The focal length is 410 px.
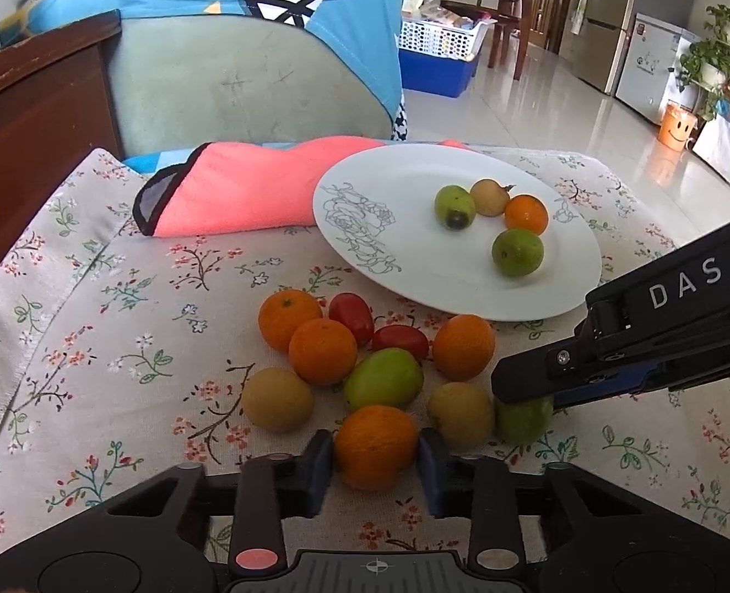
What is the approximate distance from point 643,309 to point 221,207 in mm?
256

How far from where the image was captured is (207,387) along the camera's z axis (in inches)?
7.26

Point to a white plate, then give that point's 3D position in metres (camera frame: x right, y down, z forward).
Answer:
(421, 290), at (0.030, -0.003, 0.217)

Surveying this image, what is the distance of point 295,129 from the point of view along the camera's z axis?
0.42m

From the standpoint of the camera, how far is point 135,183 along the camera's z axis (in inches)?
13.38

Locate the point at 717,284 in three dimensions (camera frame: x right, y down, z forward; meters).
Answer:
(0.083, -0.006, 0.071)

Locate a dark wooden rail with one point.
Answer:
(9,169)

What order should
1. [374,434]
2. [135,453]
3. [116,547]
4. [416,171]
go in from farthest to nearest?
[416,171] → [135,453] → [374,434] → [116,547]

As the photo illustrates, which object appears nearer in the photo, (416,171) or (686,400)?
(686,400)

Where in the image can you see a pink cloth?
[245,191]

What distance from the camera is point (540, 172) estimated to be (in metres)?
0.39

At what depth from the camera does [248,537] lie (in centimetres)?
6.3

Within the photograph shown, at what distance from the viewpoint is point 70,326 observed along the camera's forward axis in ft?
0.69

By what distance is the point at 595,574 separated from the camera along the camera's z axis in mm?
47

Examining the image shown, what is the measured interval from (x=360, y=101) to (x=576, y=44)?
10.980 ft

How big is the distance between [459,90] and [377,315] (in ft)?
5.69

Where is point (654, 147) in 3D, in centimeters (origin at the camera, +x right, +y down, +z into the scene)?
(153.5, -85.7, 171.3)

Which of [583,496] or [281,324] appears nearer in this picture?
[583,496]

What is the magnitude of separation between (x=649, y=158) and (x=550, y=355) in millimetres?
2044

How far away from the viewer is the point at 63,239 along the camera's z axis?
0.25m
